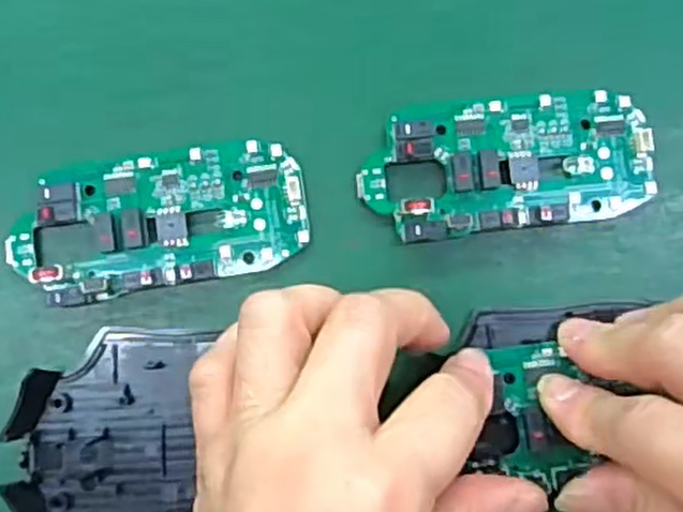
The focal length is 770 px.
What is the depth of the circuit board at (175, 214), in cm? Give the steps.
Edge pixels: (3, 250), (306, 194)
Physical size: about 10.3 cm
Apparent size = sqrt((306 - 3)^2 + (250 - 194)^2) = 308 px
Distance = focal length * physical size / apparent size = 770 * 10.3 / 308 = 25.8 cm
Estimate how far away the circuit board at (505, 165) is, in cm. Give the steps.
Edge pixels: (354, 182), (655, 146)
Physical size: about 10.2 cm
Apparent size = sqrt((655 - 354)^2 + (182 - 146)^2) = 303 px
Distance = focal length * physical size / apparent size = 770 * 10.2 / 303 = 25.9 cm
